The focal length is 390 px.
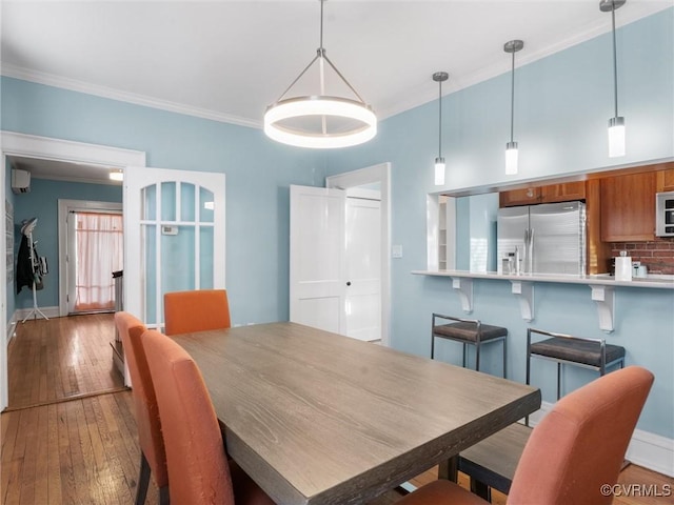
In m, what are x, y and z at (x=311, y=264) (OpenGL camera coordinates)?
(-0.28, -0.13, -4.16)

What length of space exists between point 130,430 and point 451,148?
3200mm

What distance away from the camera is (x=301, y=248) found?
409cm

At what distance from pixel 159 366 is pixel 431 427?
79cm

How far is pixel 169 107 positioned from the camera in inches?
141

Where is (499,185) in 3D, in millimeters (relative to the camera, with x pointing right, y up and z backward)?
(1221, 502, -2891)

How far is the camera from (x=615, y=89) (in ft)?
7.21

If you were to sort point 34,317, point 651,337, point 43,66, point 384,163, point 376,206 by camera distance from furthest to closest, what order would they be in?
point 34,317, point 376,206, point 384,163, point 43,66, point 651,337

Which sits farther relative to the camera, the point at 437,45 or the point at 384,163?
the point at 384,163

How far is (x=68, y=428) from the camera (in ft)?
8.73

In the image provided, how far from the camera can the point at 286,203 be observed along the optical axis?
14.2 ft

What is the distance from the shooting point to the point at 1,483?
6.68ft

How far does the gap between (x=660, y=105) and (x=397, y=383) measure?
212 cm

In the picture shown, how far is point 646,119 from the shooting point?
7.08 ft

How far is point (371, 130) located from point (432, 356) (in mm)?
1853

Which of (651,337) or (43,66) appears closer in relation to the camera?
(651,337)

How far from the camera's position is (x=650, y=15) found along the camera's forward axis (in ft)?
7.01

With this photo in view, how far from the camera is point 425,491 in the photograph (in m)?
1.21

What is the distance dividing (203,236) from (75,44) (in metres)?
1.73

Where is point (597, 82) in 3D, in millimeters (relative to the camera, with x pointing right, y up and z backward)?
(1591, 1038, -2352)

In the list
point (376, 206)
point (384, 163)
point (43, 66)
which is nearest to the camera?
point (43, 66)

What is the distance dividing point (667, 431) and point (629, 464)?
0.28 metres

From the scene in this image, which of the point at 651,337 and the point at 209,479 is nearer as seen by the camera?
the point at 209,479
